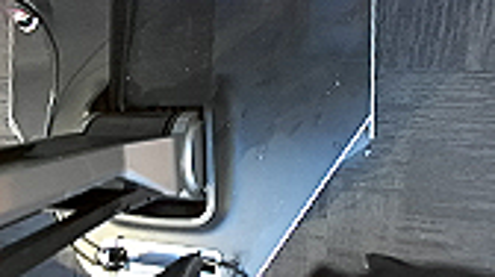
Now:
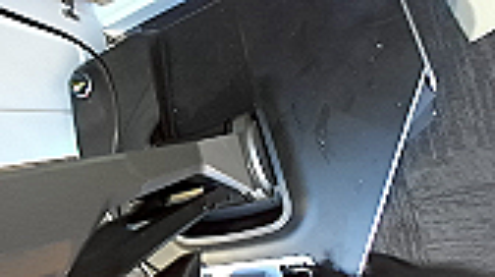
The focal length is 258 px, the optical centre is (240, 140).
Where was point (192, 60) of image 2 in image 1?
[159, 28]
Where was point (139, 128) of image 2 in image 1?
[85, 86]
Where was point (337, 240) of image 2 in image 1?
[247, 246]
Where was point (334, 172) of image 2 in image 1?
[262, 187]
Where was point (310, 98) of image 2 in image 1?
[261, 112]
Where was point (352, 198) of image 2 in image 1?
[270, 214]
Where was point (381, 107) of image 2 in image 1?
[320, 141]
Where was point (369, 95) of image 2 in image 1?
[314, 127]
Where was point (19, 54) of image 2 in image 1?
out of view
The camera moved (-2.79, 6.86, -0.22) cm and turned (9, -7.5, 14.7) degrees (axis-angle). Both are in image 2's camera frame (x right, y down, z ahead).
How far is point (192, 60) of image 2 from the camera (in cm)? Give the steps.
Same point in image 1: (159, 28)
Lens distortion: small
Without the rotation = (159, 28) rotated by (-9, 7.5, -14.7) degrees = (179, 94)
Parallax in y = 94 - 60 = 34 px
Pixels from centre = 94 - 140 = -46 px
Depth = (focal length × move down - pixels from centre × move ahead) / parallax = (258 × 6.86 - (-46) × (-0.22)) / 34 = (1769.88 - 10.12) / 34 = 1759.76 / 34 = 51.8 cm
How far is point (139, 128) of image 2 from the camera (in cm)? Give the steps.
Same point in image 1: (85, 86)
Lens distortion: small
Without the rotation = (85, 86) rotated by (-9, 7.5, -14.7) degrees = (126, 163)
Parallax in y = 163 - 128 = 35 px
Pixels from centre = 163 - 140 = 23 px
Depth = (focal length × move down - pixels from centre × move ahead) / parallax = (258 × 6.86 - 23 × (-0.22)) / 35 = (1769.88 - (-5.06)) / 35 = 1774.94 / 35 = 50.7 cm
